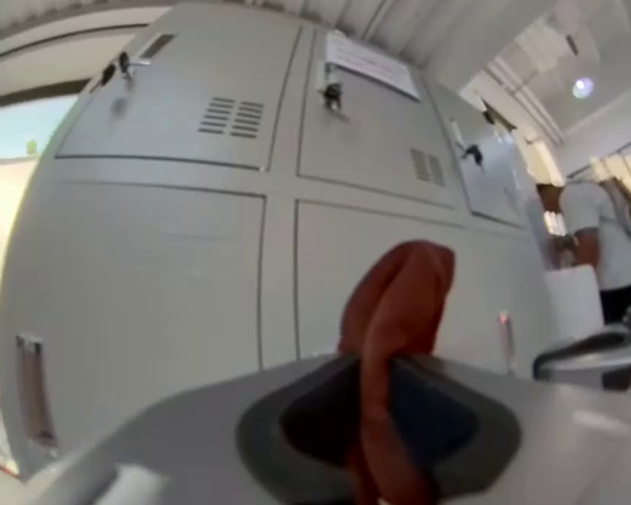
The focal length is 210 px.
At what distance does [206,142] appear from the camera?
0.210 metres

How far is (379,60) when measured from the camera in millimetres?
370

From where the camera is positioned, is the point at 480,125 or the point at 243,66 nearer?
the point at 243,66

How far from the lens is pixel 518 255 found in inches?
12.46

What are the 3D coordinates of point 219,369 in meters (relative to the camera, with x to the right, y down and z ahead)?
(-0.078, 0.091, 0.160)

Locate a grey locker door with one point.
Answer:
(156, 266)

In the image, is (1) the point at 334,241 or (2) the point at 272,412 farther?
(1) the point at 334,241

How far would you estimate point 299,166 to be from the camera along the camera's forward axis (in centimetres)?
23.2

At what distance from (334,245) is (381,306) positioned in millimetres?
120

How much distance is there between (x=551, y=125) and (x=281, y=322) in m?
6.997

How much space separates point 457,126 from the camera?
380mm

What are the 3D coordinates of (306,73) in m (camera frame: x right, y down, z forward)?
(-0.028, -0.280, 0.286)

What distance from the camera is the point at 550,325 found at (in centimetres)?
29.4

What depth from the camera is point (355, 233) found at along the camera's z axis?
0.743 feet

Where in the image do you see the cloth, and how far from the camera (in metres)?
(391,352), 0.092 metres

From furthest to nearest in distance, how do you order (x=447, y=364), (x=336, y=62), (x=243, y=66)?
1. (x=336, y=62)
2. (x=243, y=66)
3. (x=447, y=364)

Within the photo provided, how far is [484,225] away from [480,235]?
0.032m

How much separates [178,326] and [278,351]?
0.082 metres

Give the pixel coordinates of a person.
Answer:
[598,238]

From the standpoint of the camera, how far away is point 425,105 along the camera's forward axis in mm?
367
